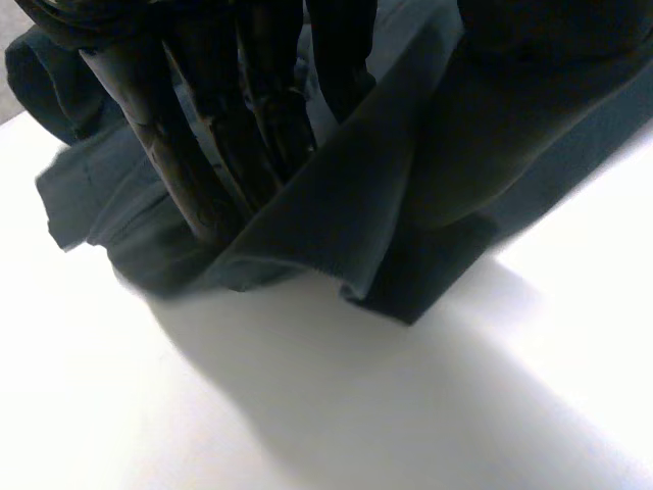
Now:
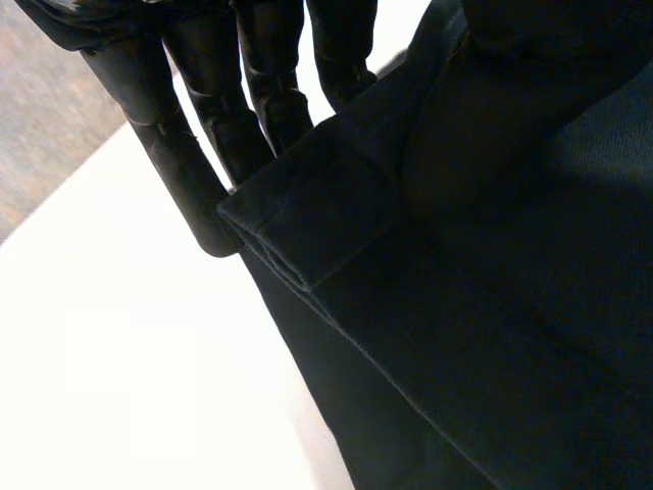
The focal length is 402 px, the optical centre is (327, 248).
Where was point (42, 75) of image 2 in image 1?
out of view
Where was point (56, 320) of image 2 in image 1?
out of view
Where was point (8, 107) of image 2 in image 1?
out of view
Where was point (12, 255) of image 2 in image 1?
out of view
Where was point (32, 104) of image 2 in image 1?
out of view
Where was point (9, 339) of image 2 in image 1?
out of view
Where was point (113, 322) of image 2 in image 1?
out of view
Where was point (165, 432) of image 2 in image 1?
out of view
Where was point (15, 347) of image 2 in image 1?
out of view
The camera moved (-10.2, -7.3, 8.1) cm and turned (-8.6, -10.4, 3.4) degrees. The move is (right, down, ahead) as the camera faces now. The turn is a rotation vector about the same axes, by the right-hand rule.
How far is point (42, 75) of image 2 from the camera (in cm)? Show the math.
Same point in image 1: out of view, so can't triangulate
Estimated depth ≈ 47.8 cm
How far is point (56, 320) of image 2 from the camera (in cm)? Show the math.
Same point in image 1: out of view, so can't triangulate
Estimated depth ≈ 32.1 cm
